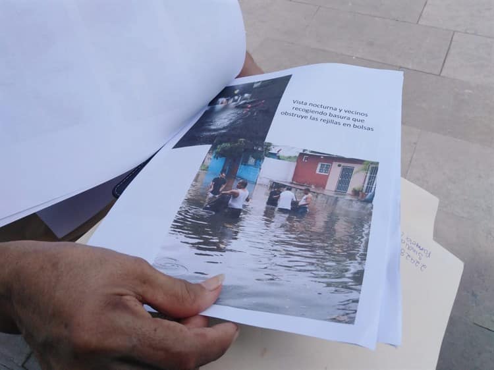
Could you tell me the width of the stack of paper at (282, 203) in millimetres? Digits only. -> 199
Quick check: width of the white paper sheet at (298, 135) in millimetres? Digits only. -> 226
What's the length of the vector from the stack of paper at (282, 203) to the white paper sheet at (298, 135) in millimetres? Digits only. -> 57
